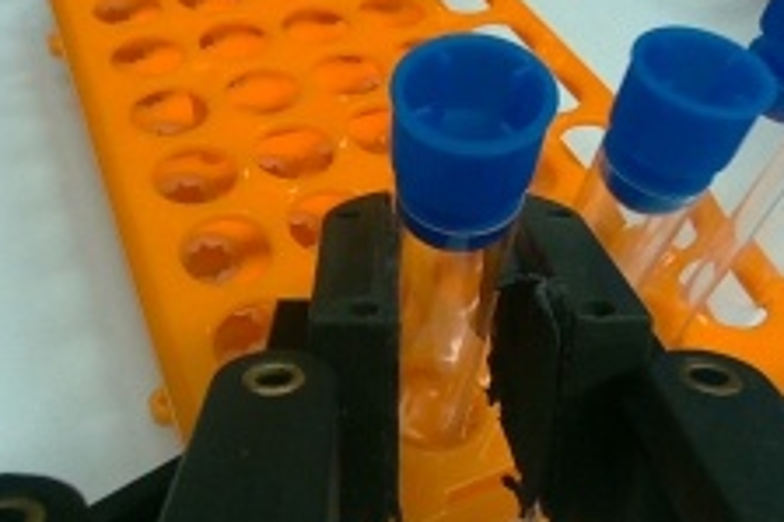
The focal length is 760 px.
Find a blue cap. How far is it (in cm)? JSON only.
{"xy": [474, 96], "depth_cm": 7.0}
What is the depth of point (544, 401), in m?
0.08
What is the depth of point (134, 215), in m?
0.15
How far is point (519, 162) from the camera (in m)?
0.07
